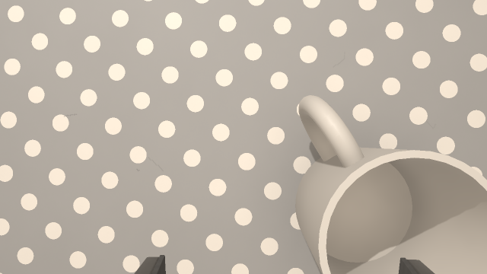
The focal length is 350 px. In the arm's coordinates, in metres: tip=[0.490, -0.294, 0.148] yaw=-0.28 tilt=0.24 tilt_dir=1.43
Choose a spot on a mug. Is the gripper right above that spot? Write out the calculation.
Mug: at (387, 204)
Spot straight below the gripper: (269, 197)
Gap right in the picture ≈ 0.075 m
Gap up in the picture ≈ -0.002 m
Picture right, in the arm's axes = (cos(yaw), sin(yaw)) = (cos(-0.28), sin(-0.28)) = (0.961, -0.276)
Picture up, in the arm's axes = (-sin(yaw), cos(yaw)) = (0.276, 0.961)
Move = gap right * picture right + gap up * picture up = 0.075 * (0.961, -0.276) + (-0.002) * (0.276, 0.961) = (0.072, -0.023) m
New position = tip + move = (0.490, -0.294) + (0.072, -0.023) = (0.562, -0.317) m
Distance to move = sqrt(0.072^2 + (-0.023)^2) = 0.076 m
Lined up (within 0.02 m)? 0.076 >= 0.02, so no
